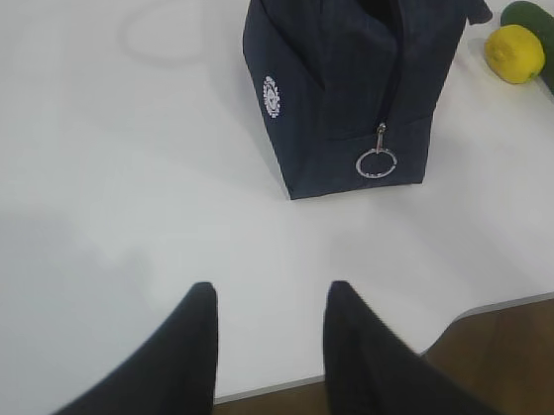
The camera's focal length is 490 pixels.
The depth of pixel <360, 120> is 35 centimetres.
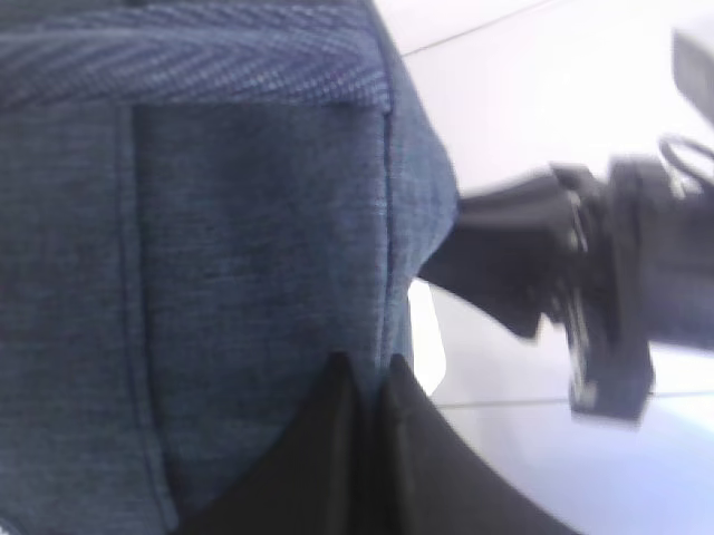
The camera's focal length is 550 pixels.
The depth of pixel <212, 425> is 11 centimetres.
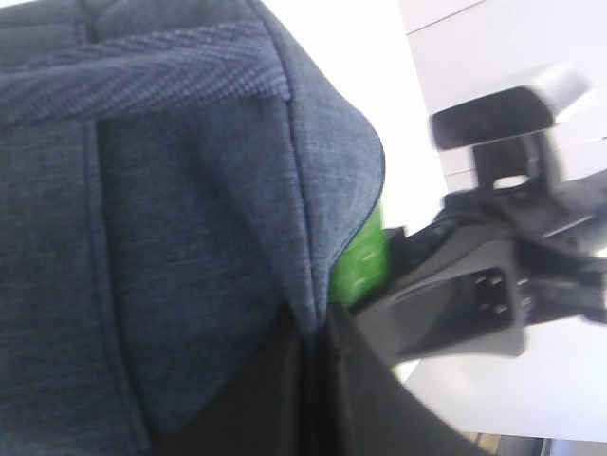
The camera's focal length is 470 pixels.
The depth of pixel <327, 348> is 9 centimetres.
